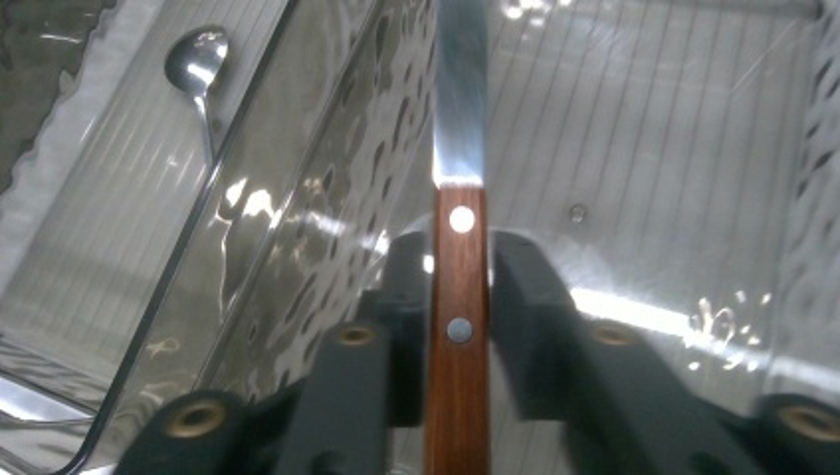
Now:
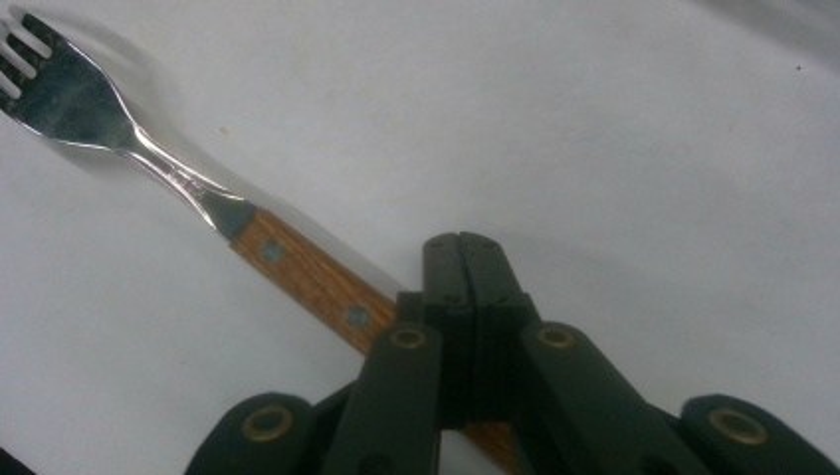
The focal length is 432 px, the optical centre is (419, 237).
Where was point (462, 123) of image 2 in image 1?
out of view
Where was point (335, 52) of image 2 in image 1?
out of view
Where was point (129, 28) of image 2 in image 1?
out of view
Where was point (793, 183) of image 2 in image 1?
out of view
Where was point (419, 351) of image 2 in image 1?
on the gripper
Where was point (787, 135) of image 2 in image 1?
out of view
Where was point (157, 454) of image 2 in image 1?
out of view
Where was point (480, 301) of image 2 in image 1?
on the gripper
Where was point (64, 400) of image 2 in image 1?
out of view
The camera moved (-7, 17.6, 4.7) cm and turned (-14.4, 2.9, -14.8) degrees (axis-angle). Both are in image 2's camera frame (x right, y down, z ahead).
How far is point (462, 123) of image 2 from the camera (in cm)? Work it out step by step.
Same point in image 1: out of view, so can't triangulate
Estimated depth ≈ 12.0 cm
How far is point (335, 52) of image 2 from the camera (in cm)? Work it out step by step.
Same point in image 1: out of view, so can't triangulate
Estimated depth ≈ 12.4 cm
